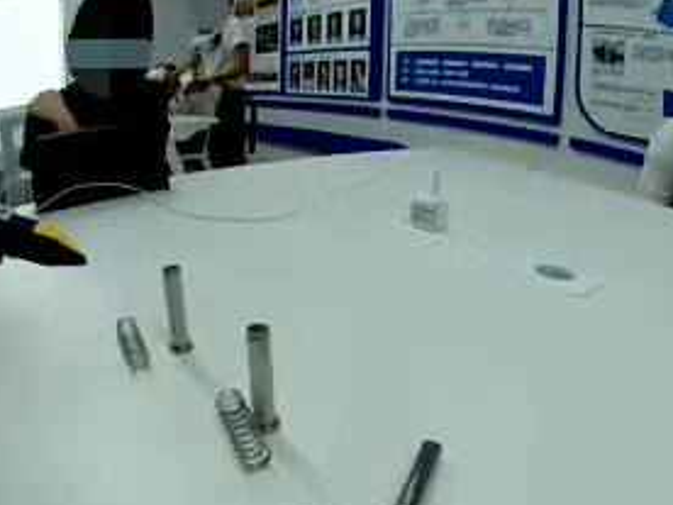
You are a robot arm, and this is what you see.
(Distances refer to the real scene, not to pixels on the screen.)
The distance separating pixel x=296, y=108 and pixel x=188, y=150 is roughly 1.57m.
The distance between the lens and pixel x=254, y=362 is 0.24m.
Pixel x=586, y=62 has a depth from the camera of 1.96m.
Between pixel x=296, y=108 and pixel x=481, y=413, the object deeper in the scene is pixel x=296, y=108.
For pixel x=188, y=150 versus pixel x=320, y=291, the deeper object is pixel x=188, y=150.
As far as I can tell, pixel x=540, y=3 is 2.05m from the camera.
Taking depth into account, pixel x=481, y=413 and pixel x=586, y=62 are 2.18m apart.
